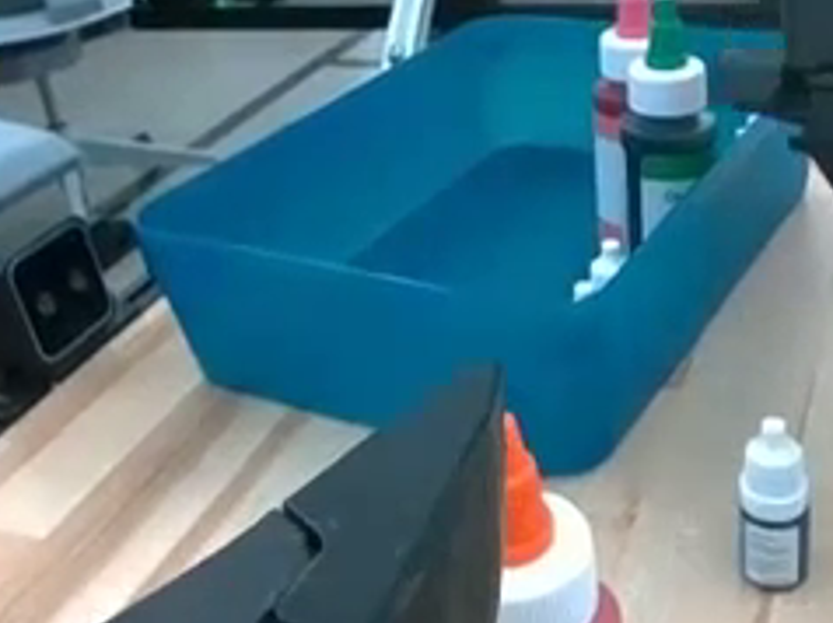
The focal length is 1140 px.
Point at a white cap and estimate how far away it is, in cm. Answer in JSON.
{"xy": [778, 481], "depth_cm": 29.8}
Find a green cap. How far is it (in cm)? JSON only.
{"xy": [670, 33], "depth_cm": 40.2}
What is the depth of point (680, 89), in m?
0.39
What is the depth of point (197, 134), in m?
0.66
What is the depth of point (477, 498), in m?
0.09
